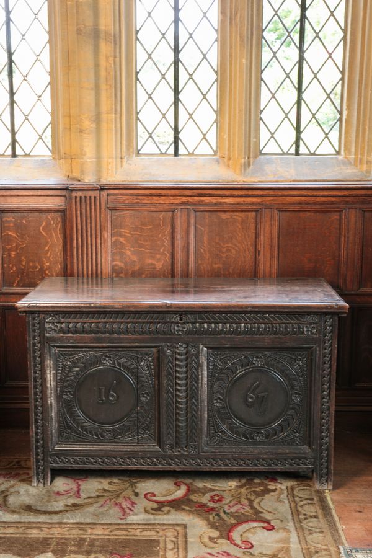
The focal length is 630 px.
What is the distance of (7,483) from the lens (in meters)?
3.26

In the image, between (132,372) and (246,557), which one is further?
(132,372)

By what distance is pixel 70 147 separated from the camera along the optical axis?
386cm

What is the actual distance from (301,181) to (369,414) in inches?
60.4

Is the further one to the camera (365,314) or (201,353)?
(365,314)

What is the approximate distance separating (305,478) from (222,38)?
2587 mm

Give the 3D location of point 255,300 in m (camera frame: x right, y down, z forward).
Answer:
(0.34, 0.11, 3.12)

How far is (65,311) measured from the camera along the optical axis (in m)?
3.10

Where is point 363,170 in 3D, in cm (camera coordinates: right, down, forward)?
(109, -66, 388)

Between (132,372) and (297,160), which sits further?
(297,160)

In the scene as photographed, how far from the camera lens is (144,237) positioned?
3.87m

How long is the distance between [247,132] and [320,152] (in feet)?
1.63

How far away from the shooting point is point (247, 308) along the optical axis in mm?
3072

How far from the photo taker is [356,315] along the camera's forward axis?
3920 mm

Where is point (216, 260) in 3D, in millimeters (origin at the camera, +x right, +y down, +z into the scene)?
(189, -113, 3891)

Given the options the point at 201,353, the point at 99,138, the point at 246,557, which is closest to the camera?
the point at 246,557

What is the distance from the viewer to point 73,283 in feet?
11.8

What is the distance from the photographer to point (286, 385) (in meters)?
3.17

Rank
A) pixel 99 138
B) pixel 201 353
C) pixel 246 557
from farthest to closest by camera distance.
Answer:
pixel 99 138
pixel 201 353
pixel 246 557

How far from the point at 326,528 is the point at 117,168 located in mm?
2324

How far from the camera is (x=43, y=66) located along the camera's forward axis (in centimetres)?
389

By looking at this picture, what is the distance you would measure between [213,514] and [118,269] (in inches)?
62.8

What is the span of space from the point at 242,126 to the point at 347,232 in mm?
909
